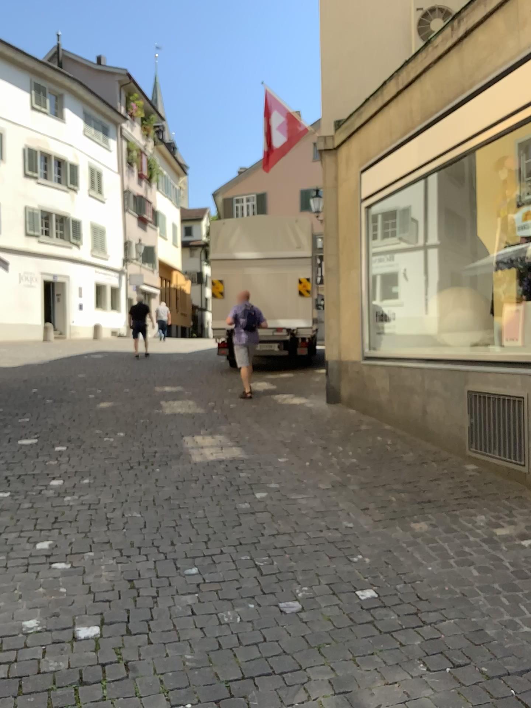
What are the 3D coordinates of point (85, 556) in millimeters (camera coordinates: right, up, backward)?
(-1018, -1149, -3346)

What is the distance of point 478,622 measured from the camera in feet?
8.96

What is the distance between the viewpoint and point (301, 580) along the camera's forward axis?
3.11 meters

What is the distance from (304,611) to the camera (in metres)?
2.81

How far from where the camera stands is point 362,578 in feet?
10.4

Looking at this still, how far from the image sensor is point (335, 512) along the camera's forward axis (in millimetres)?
4113

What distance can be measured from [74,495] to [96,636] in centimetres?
198

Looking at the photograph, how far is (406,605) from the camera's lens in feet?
9.42

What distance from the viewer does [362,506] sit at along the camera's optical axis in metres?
4.22

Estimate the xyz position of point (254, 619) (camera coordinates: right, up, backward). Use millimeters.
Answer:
(-56, -1229, -2729)

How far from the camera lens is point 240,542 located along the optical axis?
3.59m

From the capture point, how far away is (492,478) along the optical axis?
4781 millimetres

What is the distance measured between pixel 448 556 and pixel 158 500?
205 cm

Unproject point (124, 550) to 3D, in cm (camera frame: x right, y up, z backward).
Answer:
(-82, -115, -344)
